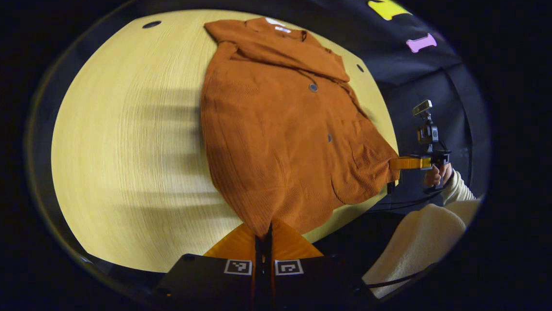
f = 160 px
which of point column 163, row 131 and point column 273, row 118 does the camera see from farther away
Point column 273, row 118.
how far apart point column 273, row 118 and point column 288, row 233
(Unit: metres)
Around 0.183 m.
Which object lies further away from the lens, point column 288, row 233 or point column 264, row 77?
Point column 264, row 77.
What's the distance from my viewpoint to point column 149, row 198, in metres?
Around 0.142 m.
